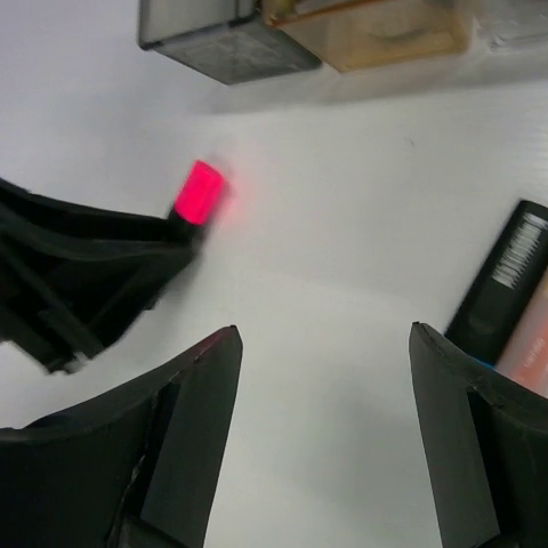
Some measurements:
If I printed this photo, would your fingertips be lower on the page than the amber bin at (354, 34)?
yes
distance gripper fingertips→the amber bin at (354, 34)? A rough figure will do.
around 14 cm
